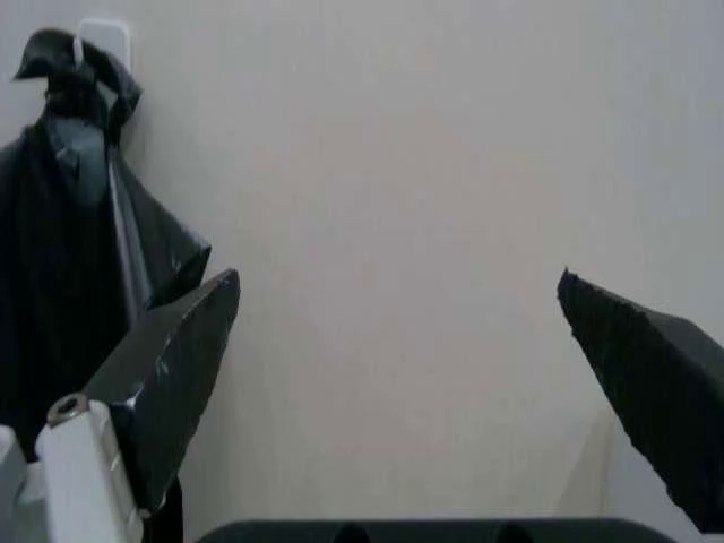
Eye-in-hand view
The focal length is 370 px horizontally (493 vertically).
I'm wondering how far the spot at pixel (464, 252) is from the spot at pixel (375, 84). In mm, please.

Just about 157 mm.

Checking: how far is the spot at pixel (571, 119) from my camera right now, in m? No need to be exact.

0.37 m or so.

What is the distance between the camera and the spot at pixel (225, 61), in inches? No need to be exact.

Looks like 14 in.

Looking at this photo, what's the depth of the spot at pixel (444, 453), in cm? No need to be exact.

It's about 39 cm away.

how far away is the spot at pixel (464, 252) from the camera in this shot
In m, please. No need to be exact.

Estimated at 0.38 m.

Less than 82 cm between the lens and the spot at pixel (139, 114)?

Yes

